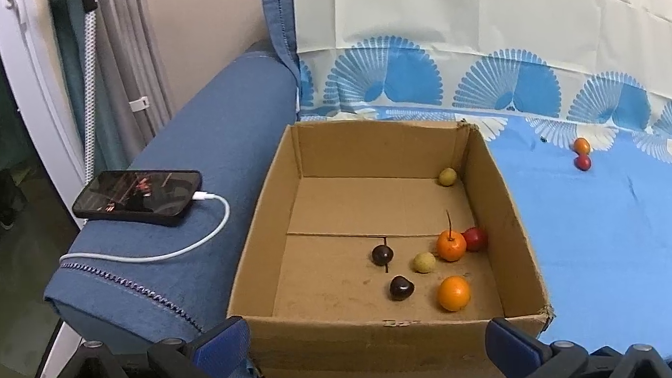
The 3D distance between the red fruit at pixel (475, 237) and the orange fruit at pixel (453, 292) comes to 4.1 inches.
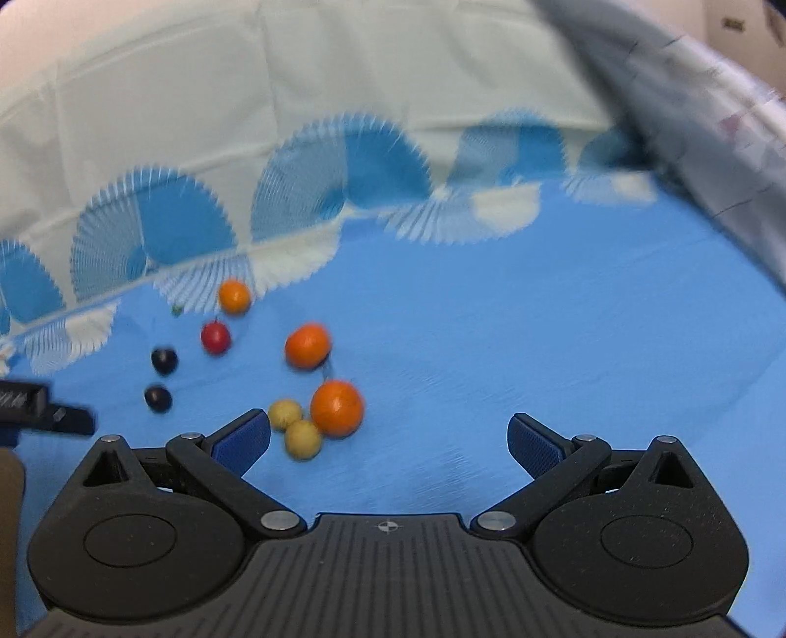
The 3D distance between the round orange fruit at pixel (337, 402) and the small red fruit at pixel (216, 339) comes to 6.0 inches.
